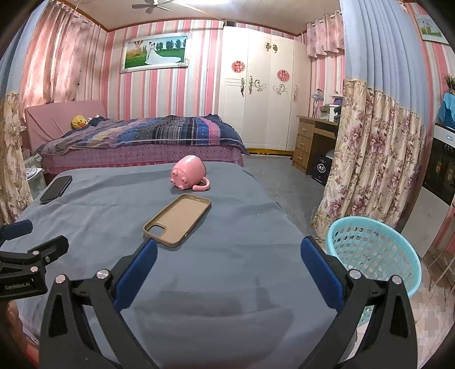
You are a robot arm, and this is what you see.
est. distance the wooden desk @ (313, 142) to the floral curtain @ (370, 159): 133.8 cm
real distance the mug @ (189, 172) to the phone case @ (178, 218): 13.8 cm
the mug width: 9.3 cm
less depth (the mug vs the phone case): the phone case
